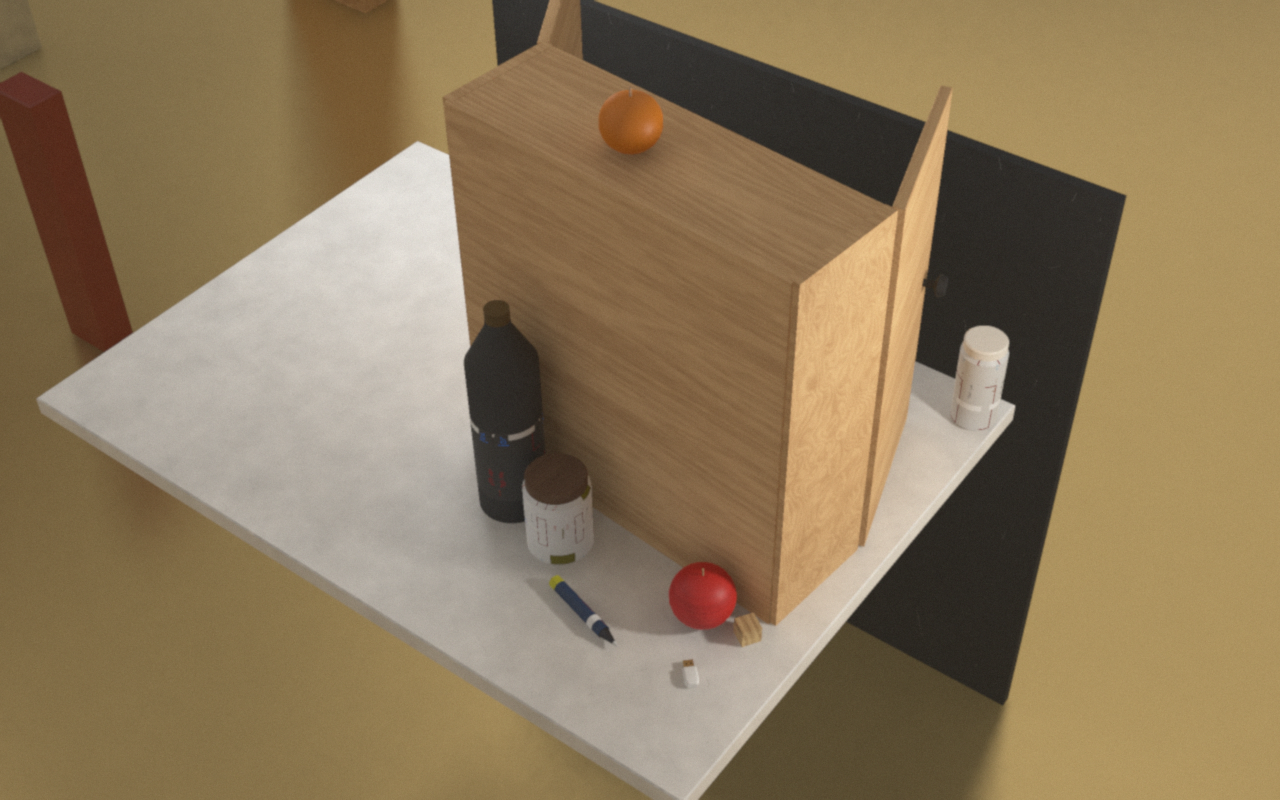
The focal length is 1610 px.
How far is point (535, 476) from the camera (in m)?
1.898
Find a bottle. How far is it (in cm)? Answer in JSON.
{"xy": [503, 412], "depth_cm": 187.8}
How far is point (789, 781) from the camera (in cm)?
277.4
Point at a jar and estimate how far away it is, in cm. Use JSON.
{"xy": [558, 508], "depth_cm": 188.5}
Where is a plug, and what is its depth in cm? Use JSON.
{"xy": [690, 674], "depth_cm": 182.0}
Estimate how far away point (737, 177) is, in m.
1.667
